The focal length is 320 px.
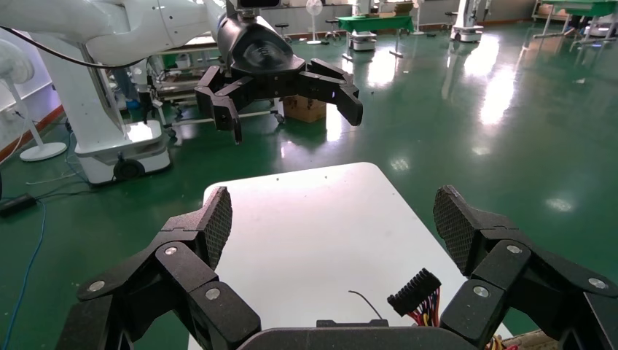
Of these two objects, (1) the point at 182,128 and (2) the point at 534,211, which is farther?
(1) the point at 182,128

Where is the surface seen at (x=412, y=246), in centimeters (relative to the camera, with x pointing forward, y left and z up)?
(74.7, -23.9, -16.0)

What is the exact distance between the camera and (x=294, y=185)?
3.212 feet

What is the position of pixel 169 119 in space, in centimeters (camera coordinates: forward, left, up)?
(290.8, 130.3, 53.9)

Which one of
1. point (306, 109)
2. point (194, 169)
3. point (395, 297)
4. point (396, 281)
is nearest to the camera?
point (395, 297)

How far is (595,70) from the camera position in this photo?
4.037 meters

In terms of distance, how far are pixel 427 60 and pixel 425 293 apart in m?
4.952

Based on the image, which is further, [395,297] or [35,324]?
[35,324]

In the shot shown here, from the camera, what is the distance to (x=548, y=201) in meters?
1.833

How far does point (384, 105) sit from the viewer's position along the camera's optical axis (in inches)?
124.85

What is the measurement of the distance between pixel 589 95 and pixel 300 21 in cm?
454.3

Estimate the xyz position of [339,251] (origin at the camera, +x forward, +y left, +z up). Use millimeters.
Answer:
(746, -65, -172)

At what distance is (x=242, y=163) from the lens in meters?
2.285

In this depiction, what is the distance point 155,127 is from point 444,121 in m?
2.340

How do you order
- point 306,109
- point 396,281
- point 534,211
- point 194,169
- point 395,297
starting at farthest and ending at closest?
1. point 306,109
2. point 194,169
3. point 534,211
4. point 396,281
5. point 395,297

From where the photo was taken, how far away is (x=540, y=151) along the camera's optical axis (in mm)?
2323

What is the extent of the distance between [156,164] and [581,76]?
15.645ft

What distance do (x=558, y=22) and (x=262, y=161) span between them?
7.853m

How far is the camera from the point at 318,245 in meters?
0.767

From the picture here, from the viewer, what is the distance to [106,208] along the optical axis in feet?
6.172

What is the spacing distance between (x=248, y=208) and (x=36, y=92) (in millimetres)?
3445

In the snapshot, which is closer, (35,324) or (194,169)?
(35,324)

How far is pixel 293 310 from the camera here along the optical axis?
623mm
